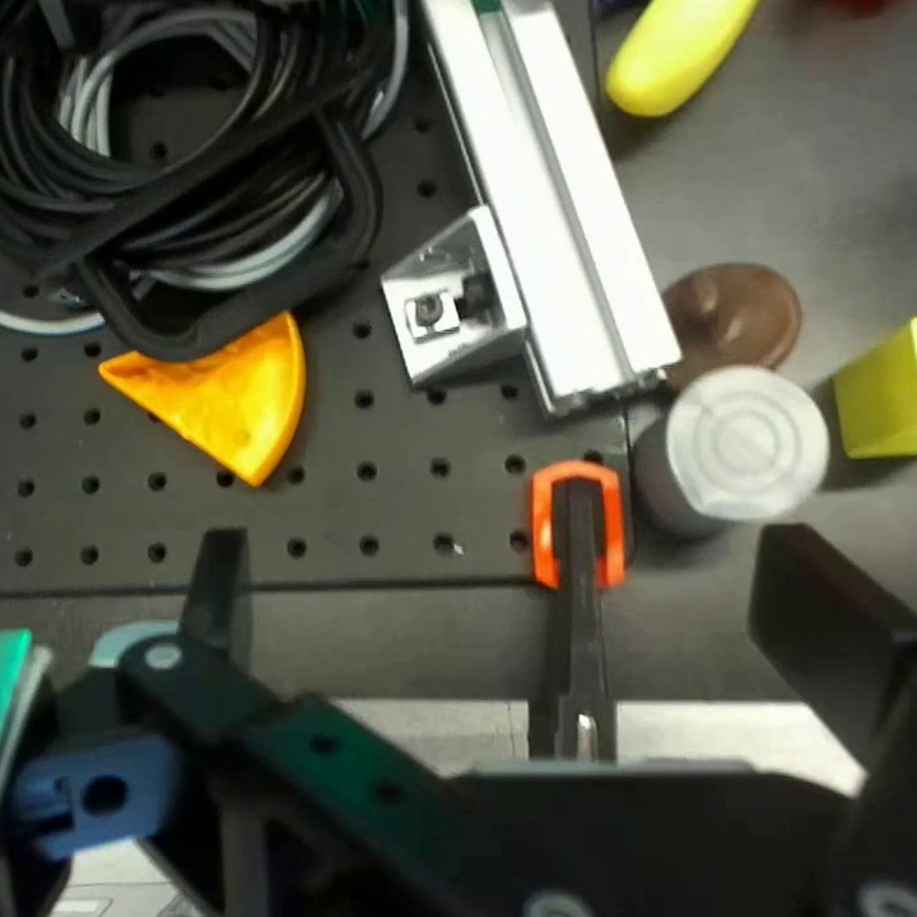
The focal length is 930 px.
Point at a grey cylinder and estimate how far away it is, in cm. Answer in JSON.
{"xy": [745, 445], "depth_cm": 25.6}
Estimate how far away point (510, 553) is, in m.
0.309
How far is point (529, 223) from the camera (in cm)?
28.8
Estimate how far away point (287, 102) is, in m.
0.284
